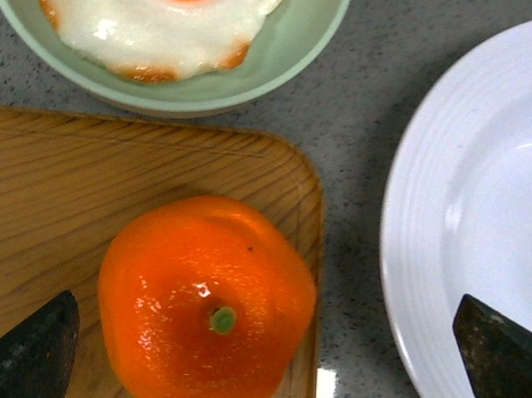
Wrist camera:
Input: If the two vertical halves of the frame changed places, would the part of the plate at pixel (494, 197) be found to the right of the centre line?
Output: No.
Input: Gust hitting the plate at pixel (494, 197) on its centre-facing side: would it move left or right in the photo?
Output: Right.
